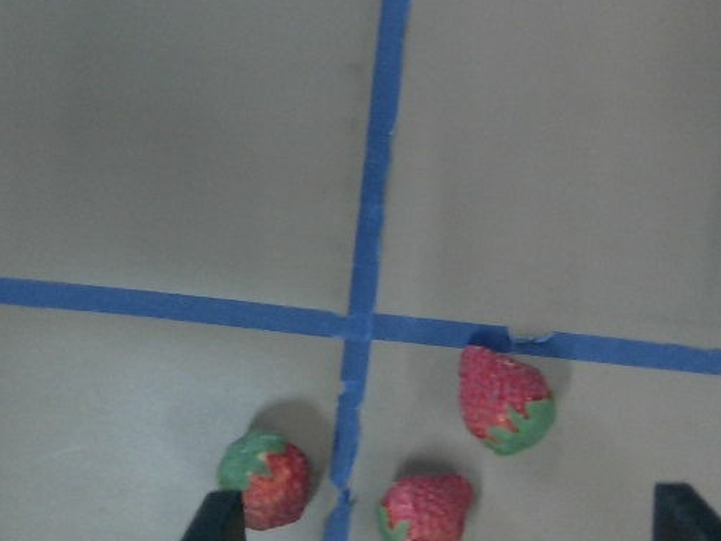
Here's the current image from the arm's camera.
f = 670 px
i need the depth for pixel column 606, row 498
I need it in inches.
10 in.
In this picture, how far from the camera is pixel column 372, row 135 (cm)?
23 cm.
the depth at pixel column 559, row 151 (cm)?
23 cm.
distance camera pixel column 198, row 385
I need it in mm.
251 mm.
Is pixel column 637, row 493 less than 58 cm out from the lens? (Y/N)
Y.
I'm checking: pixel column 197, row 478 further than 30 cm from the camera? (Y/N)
N.
